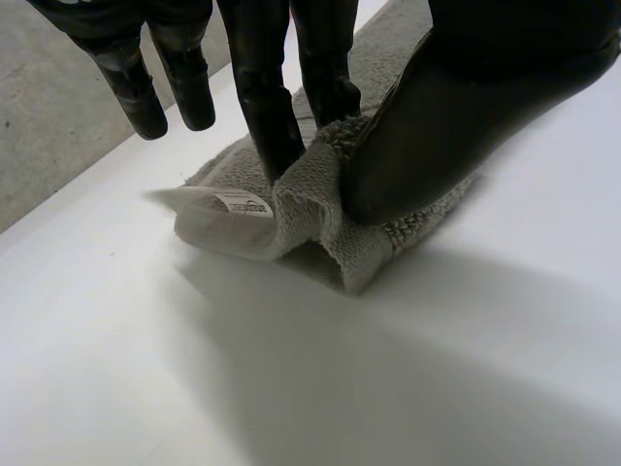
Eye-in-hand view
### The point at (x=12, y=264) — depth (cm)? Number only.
33

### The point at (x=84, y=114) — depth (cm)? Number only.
55

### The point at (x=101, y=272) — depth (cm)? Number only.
24

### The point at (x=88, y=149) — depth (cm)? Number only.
56

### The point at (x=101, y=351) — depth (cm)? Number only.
18

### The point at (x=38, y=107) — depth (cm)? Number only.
51

